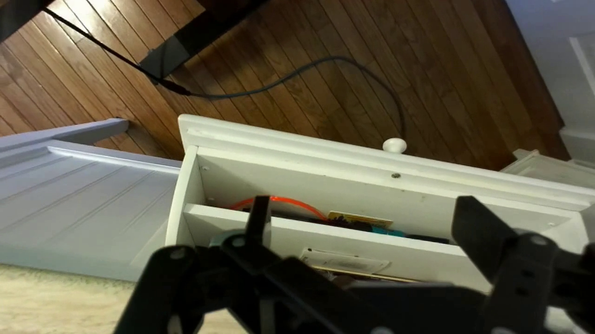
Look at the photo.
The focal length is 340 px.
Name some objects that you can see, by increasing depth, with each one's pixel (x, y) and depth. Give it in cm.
white cabinet: [224, 164]; 38.0 cm
yellow card: [384, 223]; 46.6 cm
white door: [559, 35]; 109.2 cm

